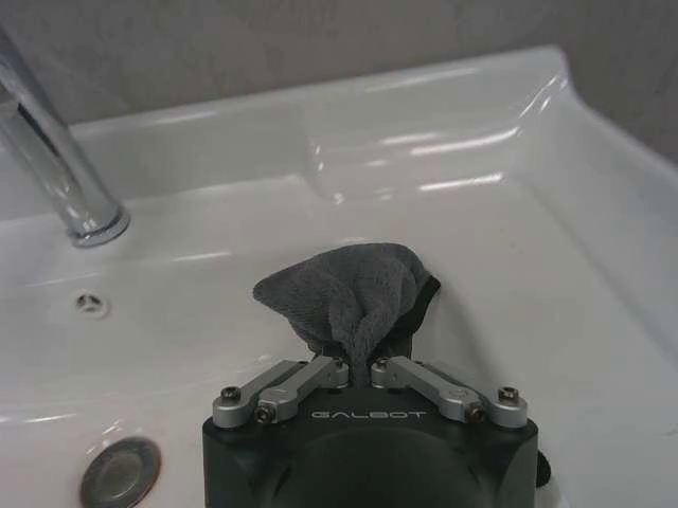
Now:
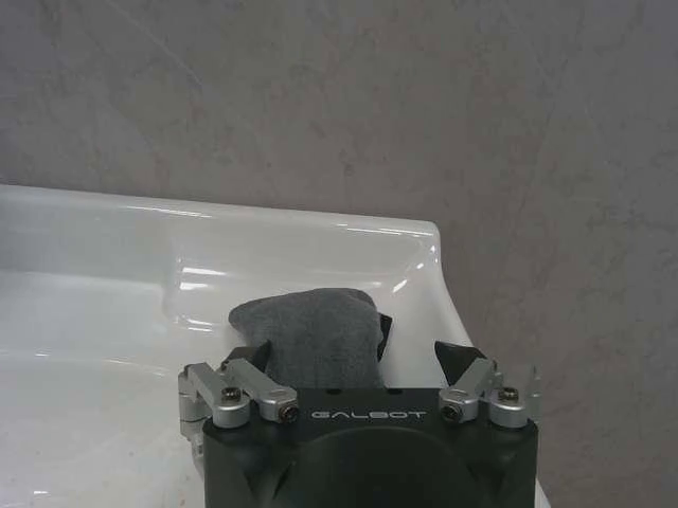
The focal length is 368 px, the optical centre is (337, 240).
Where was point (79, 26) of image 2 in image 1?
out of view
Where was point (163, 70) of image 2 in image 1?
[237, 16]
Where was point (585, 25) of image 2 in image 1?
out of view
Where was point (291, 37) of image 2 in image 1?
out of view
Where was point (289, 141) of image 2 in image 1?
[363, 62]
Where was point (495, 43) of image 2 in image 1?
out of view
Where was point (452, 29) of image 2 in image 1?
out of view
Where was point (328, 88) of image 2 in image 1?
out of view
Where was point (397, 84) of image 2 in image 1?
out of view
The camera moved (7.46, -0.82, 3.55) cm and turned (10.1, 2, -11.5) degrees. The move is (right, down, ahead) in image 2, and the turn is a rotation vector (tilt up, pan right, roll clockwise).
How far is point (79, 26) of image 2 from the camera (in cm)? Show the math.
Match in image 1: out of view, so can't triangulate
Depth by eye: about 25.9 cm
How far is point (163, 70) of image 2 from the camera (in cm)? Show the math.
Match in image 1: (237, 16)
Lens distortion: small
Without the rotation = (237, 16) rotated by (-10.1, -2, 11.5) degrees = (270, 81)
Parallax in x = 270 - 163 = 107 px
Pixels from centre = 270 - 337 = -67 px
Depth = (focal length * move right - pixels from centre * move ahead) / parallax = (368 * 7.46 - (-67) * 3.55) / 107 = (2745.28 - (-237.85)) / 107 = 2983.13 / 107 = 27.9 cm
